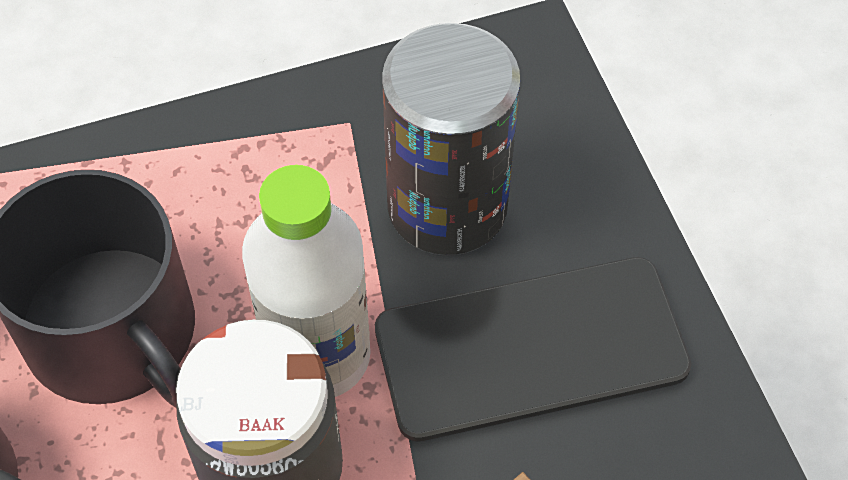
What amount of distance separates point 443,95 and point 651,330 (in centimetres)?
17.0

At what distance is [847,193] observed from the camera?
1503 millimetres

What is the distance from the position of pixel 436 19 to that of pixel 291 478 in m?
1.074

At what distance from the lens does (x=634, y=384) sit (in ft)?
2.309

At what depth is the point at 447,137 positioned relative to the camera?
25.66 inches

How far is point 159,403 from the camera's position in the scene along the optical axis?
707 millimetres

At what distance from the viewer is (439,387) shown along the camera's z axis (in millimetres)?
703

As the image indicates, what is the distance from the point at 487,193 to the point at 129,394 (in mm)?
208

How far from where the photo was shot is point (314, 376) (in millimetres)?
607

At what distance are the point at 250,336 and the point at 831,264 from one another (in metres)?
0.980

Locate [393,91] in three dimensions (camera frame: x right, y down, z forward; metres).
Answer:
(-0.014, -0.070, 0.657)

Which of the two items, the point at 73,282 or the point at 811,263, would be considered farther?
the point at 811,263

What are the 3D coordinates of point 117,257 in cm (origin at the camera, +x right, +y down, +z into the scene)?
(-16.4, 0.9, 74.6)

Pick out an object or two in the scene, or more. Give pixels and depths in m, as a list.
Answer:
- can [449, 136]: 0.651 m
- mug [90, 277]: 0.740 m

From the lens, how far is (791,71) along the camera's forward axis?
5.205 feet

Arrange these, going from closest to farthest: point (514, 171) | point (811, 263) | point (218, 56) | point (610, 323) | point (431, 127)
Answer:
point (431, 127) → point (610, 323) → point (514, 171) → point (811, 263) → point (218, 56)

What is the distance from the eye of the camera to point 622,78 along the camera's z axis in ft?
5.188

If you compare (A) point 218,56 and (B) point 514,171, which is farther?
(A) point 218,56
